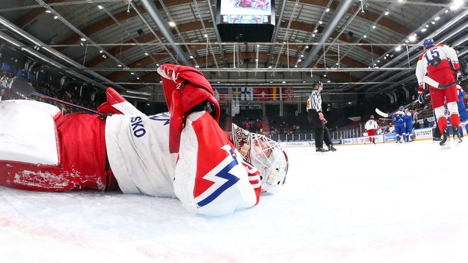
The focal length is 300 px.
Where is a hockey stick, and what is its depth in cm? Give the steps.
Location: (30, 91)
Opposite edges: (10, 83), (103, 114)
Size in the image = sqrt((103 - 10)^2 + (114 - 83)^2) = 98 px
Physical size: about 55.6 cm
Depth = focal length * physical size / size in the image = 300 * 55.6 / 98 = 170.2 cm
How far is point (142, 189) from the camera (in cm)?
157.7
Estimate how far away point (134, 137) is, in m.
1.553
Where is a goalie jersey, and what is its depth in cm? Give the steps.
Location: (184, 167)
Opposite edges: (105, 134), (260, 191)
Size in the image = sqrt((260 - 105)^2 + (191 - 134)^2) = 165 px
Physical size: about 71.8 cm
Depth = focal length * physical size / size in the image = 300 * 71.8 / 165 = 130.5 cm
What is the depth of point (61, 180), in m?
1.505
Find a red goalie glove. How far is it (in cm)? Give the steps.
Location: (184, 97)
Opposite edges: (177, 152), (186, 65)
Size in the image = sqrt((186 - 177)^2 + (152 - 65)^2) = 87 px
Physical size: about 39.1 cm
Depth = focal length * physical size / size in the image = 300 * 39.1 / 87 = 134.8 cm
